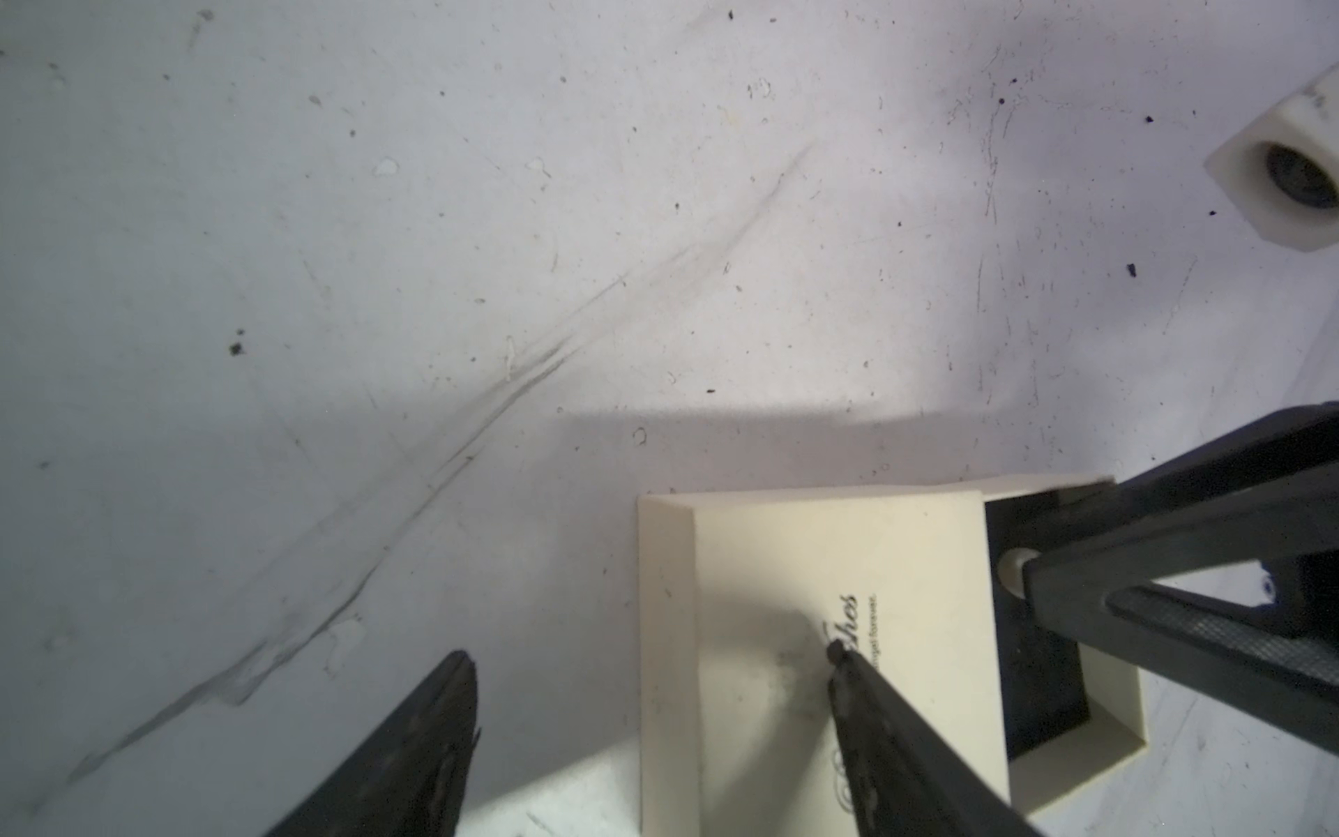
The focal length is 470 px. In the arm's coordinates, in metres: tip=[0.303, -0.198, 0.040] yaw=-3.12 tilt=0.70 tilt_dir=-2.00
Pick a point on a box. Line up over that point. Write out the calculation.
Box: pixel (768, 579)
Going straight down, the gripper lands at: (661, 678)
Gap right in the picture ≈ 0.018 m
Gap up in the picture ≈ 0.019 m
Picture right, in the arm's axes = (cos(yaw), sin(yaw)) = (cos(-3.12), sin(-3.12)) = (-1.000, -0.022)
Picture up, in the arm's axes = (-sin(yaw), cos(yaw)) = (0.022, -1.000)
Move = gap right × picture right + gap up × picture up = 0.018 × (-1.000, -0.022) + 0.019 × (0.022, -1.000) = (-0.018, -0.019) m
Target = tip + move = (0.303, -0.198) + (-0.018, -0.019) = (0.285, -0.217) m
Length of the move = √((-0.018)² + (-0.019)²) = 0.026 m
Lined up before moving (within 0.02 m)? 0.026 ≥ 0.02, so no
